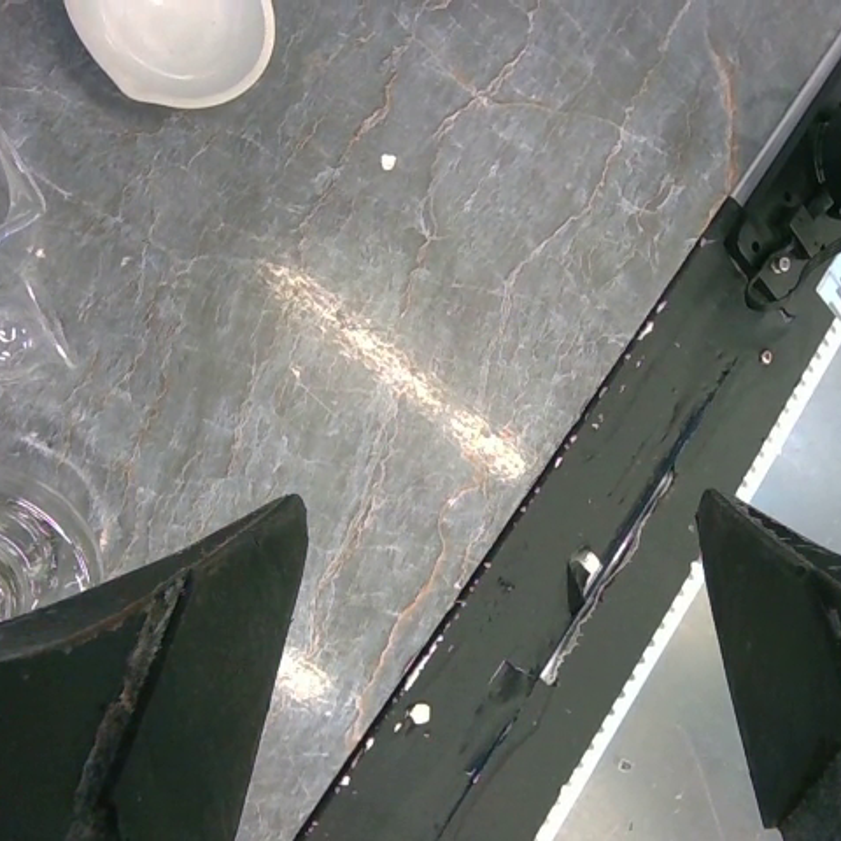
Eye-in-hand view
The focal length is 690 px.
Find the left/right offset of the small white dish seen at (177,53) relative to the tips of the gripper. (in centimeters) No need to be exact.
left 12
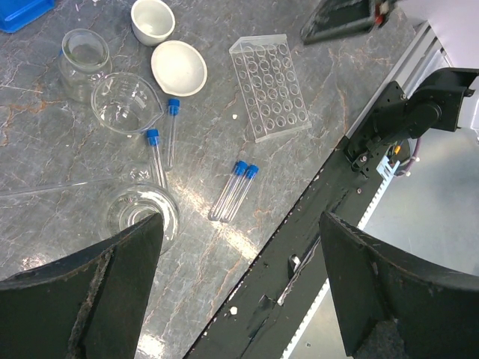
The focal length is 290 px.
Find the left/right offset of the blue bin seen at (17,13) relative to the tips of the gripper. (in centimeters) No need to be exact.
left 21
